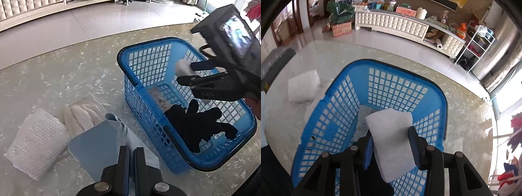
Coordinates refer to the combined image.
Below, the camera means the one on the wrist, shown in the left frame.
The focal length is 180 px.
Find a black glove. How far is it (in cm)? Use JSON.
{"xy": [201, 124], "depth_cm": 31.5}
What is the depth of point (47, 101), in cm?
39.9
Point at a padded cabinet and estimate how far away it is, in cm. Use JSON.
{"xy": [25, 1], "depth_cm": 111.6}
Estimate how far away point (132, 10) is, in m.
1.581
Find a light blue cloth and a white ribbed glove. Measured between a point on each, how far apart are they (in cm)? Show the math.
Light blue cloth: pixel (96, 145), depth: about 12.6 cm
White ribbed glove: pixel (84, 116), depth: about 35.8 cm
Difference in the image plane: about 6.9 cm
Depth difference = 35.8 - 12.6 = 23.2 cm
Straight-line distance = sqrt(difference in the image plane^2 + depth difference^2) = sqrt(6.9^2 + 23.2^2) = 24.2 cm
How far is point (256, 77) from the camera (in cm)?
16.5
